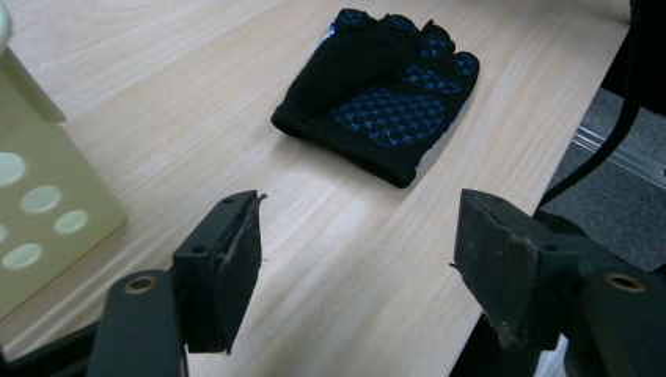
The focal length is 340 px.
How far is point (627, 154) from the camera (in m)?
1.14
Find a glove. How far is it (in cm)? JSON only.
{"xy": [380, 90], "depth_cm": 17.2}
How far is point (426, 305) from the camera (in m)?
0.13
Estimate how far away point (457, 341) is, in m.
0.12
